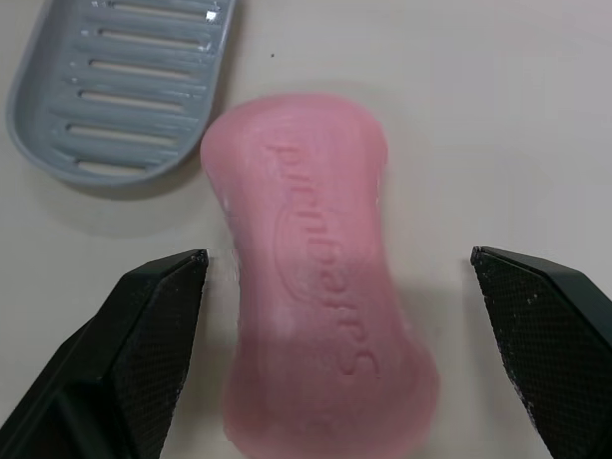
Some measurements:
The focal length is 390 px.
Input: I'd like the distance from the camera to the soap near 318,293.
Output: 3.2 inches
Input: I'd like the distance from the camera to the spot at pixel 395,232.
Output: 4.3 inches
Input: I'd like the distance from the camera to the spot at pixel 477,315.
Output: 4.0 inches
